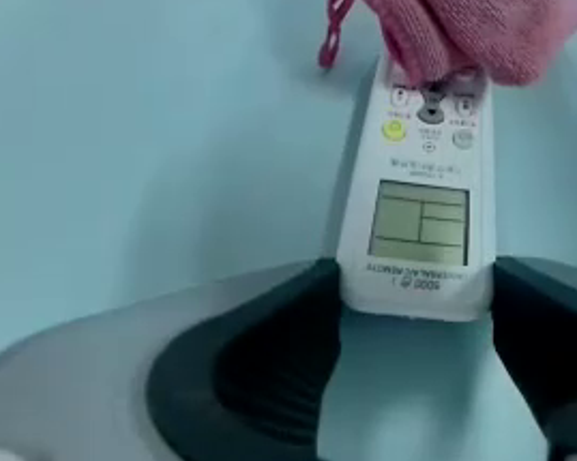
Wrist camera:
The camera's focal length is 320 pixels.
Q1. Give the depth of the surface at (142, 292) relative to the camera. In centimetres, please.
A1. Maybe 13 centimetres.

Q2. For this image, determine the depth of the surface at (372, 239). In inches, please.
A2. The camera is 4 inches from the surface at (372, 239).

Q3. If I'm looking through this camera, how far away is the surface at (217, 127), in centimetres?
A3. The camera is 14 centimetres from the surface at (217, 127).

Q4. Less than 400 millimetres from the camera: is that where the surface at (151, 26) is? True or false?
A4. True

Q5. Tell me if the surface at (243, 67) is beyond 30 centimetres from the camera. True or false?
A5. False

